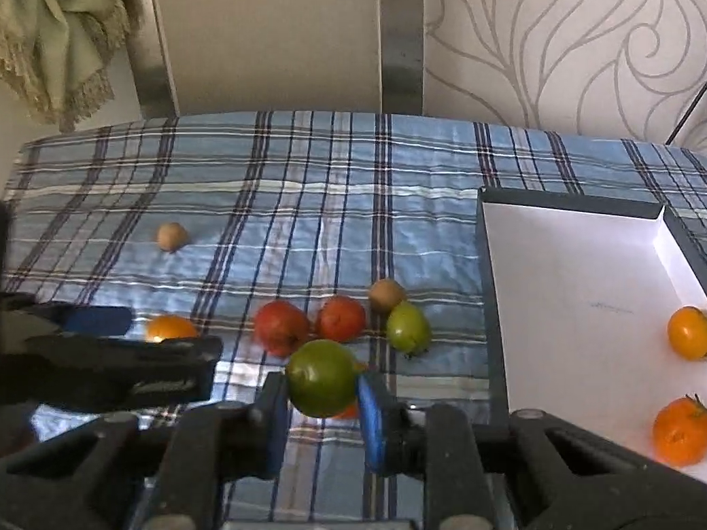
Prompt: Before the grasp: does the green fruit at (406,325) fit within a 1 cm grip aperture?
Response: no

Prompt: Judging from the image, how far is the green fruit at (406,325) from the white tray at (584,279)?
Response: Roughly 15 cm.

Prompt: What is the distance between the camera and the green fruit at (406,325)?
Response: 30 cm from the camera.

